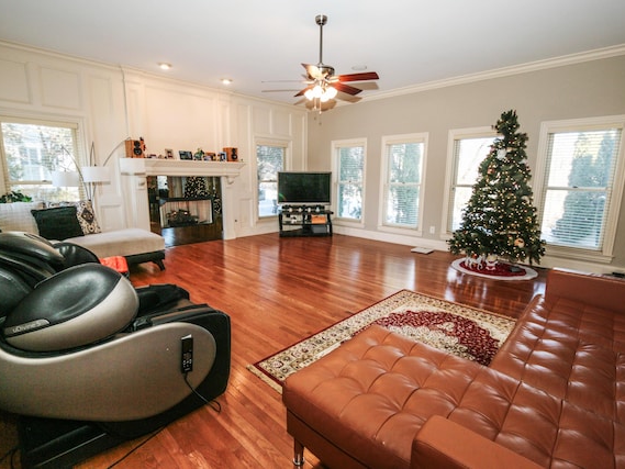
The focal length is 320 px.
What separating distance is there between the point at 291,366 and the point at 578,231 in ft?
15.1

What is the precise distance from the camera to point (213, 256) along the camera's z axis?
16.7 ft

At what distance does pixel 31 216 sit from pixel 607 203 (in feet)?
23.9

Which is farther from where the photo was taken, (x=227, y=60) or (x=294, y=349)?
(x=227, y=60)

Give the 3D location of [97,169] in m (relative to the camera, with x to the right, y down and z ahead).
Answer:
(-3.01, -0.91, 4.33)

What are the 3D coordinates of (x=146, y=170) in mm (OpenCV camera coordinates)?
(-2668, -1026, 5000)

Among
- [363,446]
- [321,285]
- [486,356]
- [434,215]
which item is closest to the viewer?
[363,446]

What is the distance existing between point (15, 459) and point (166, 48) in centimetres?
439

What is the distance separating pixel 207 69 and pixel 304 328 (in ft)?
14.1

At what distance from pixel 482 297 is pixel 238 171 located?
482cm

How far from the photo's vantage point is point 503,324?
286 centimetres

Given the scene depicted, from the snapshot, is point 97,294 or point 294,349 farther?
point 294,349

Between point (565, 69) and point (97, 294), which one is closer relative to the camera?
point (97, 294)

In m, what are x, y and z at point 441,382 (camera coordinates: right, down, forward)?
(0.55, 0.64, 1.37)

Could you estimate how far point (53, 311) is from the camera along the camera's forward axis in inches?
46.8

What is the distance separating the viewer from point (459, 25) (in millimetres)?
3463

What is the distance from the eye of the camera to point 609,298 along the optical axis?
7.16 ft

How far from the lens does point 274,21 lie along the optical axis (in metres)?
3.37

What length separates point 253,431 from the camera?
166cm

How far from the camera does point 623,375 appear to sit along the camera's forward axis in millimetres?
1478

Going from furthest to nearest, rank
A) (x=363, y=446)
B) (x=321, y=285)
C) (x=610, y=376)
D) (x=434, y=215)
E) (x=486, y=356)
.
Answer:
1. (x=434, y=215)
2. (x=321, y=285)
3. (x=486, y=356)
4. (x=610, y=376)
5. (x=363, y=446)

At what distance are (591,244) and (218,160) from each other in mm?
6068

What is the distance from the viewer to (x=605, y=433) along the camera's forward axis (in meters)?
1.09
